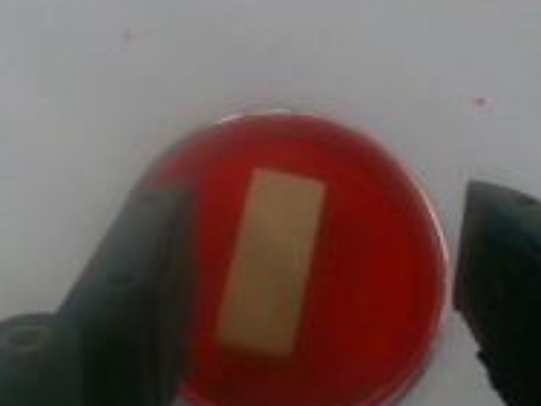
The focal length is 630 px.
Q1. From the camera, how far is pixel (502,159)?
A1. around 17.4 centimetres

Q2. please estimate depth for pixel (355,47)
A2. around 18.0 centimetres

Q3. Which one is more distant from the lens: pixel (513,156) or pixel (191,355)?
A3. pixel (513,156)

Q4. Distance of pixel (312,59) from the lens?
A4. around 17.8 centimetres

